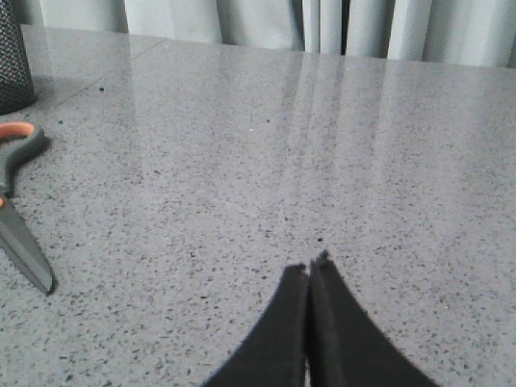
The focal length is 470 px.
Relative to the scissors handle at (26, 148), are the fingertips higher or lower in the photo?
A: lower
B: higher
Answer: A
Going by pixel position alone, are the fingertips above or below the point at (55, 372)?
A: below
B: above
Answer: B
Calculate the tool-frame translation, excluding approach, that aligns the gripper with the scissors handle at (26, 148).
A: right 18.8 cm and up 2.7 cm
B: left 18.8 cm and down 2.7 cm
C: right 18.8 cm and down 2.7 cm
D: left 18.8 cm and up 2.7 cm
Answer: B
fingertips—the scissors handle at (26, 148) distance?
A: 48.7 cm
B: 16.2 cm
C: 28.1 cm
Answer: C
